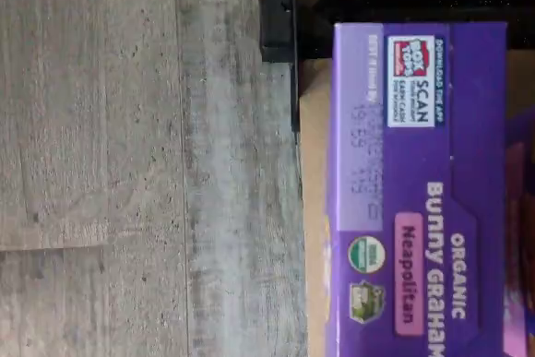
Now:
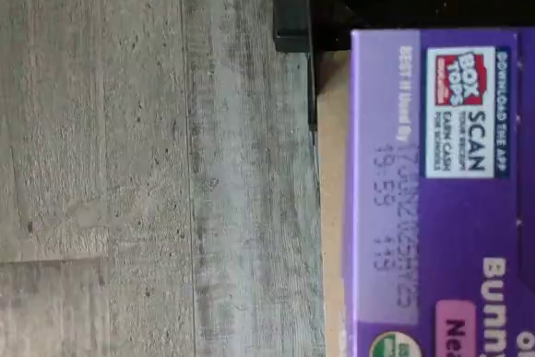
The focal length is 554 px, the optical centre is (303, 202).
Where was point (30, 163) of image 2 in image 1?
[37, 160]
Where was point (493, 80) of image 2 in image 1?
[433, 59]
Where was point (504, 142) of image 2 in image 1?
[441, 102]
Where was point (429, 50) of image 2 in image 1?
[389, 37]
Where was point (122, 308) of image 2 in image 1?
[120, 292]
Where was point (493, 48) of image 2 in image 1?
[433, 36]
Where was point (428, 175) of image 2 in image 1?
[389, 125]
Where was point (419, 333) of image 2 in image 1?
[383, 237]
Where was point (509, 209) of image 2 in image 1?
[445, 149]
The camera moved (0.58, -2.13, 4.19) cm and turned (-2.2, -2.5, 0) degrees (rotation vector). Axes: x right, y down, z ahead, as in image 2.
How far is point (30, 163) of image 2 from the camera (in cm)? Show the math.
Same point in image 1: (37, 160)
Lens distortion: small
Corrected for the turn = (37, 160) rotated by (2.2, 2.5, 0) degrees = (65, 140)
Parallax in x = 65 - 30 = 35 px
Pixels from centre = 65 - 303 = -238 px
Depth = (focal length * move right - pixels from centre * move ahead) / parallax = (554 * 0.58 - (-238) * 4.19) / 35 = (321.32 - (-997.22)) / 35 = 1318.54 / 35 = 37.7 cm
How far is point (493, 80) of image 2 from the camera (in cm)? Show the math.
Same point in image 1: (433, 59)
Lens distortion: small
Corrected for the turn = (433, 59) rotated by (2.2, 2.5, 0) degrees = (460, 34)
Parallax in y = 34 - 80 = -46 px
Pixels from centre = 34 - 202 = -168 px
Depth = (focal length * move down - pixels from centre * move ahead) / parallax = (554 * (-2.13) - (-168) * 4.19) / (-46) = (-1180.02 - (-703.92)) / (-46) = -476.1 / (-46) = 10.3 cm
